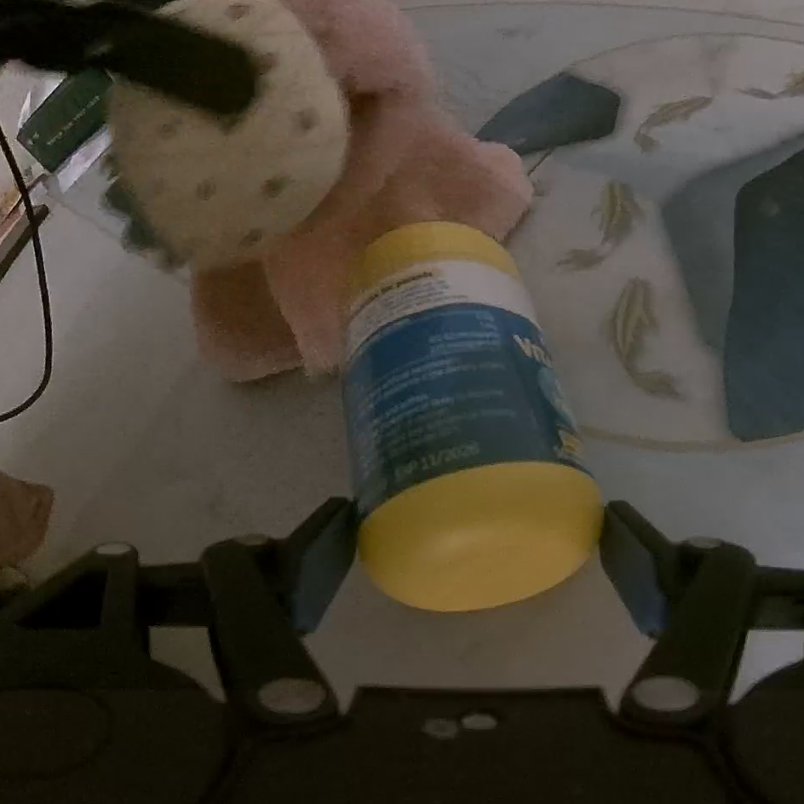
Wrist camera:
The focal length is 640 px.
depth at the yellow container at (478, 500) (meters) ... 0.121
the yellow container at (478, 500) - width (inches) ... 2.0
